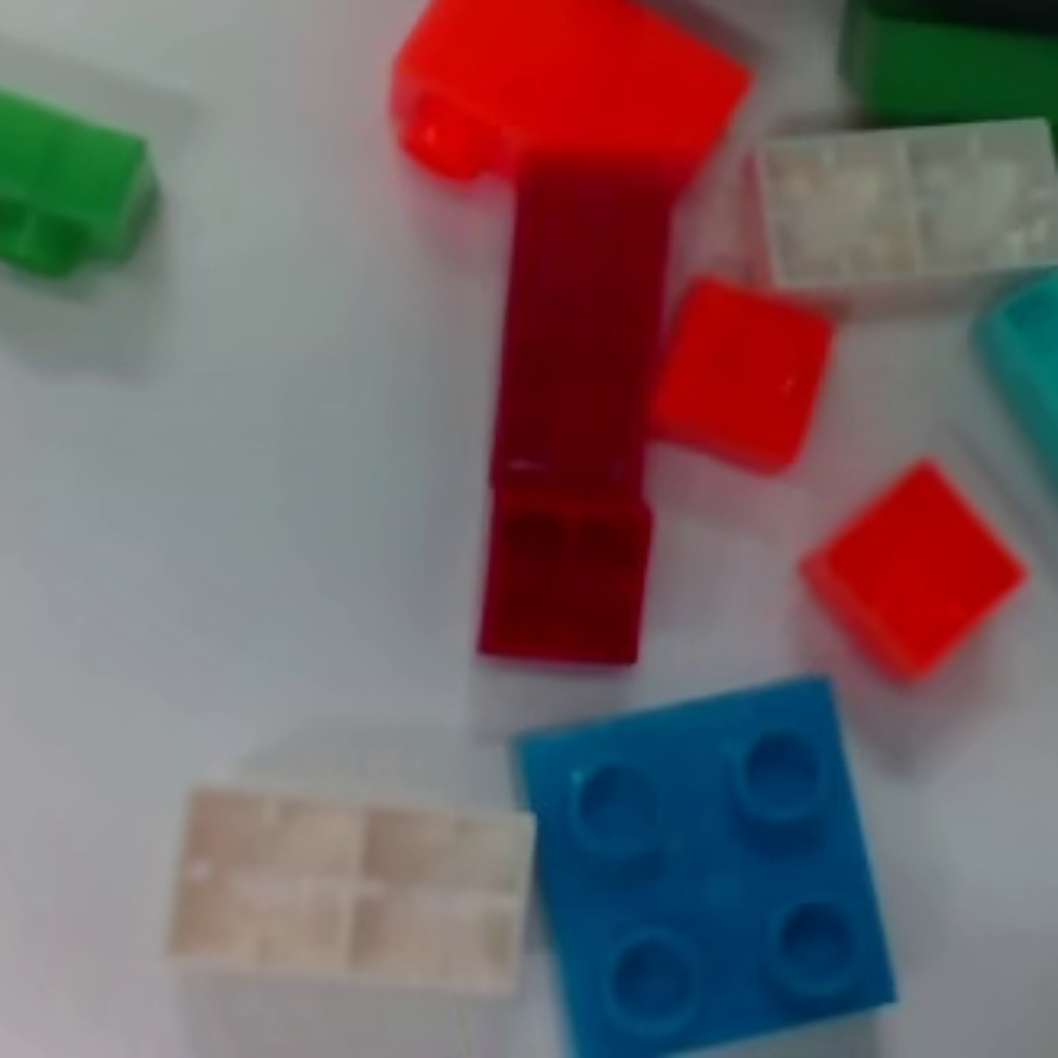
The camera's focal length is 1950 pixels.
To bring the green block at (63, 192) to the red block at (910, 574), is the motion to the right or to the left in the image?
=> Right.
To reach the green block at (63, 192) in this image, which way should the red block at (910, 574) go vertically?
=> Up.
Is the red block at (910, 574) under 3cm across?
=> Yes.
